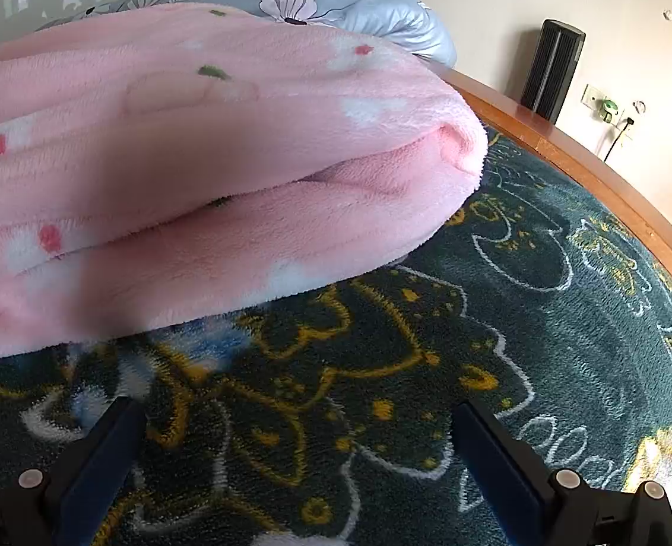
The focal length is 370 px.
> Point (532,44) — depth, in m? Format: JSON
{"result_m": 1.126}
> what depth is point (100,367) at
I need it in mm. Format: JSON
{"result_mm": 116}
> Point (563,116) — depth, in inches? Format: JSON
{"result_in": 47.1}
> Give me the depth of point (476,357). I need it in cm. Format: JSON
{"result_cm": 15.2}
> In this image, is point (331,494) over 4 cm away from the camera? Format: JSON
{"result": true}
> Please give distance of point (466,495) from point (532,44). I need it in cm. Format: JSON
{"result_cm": 163.8}
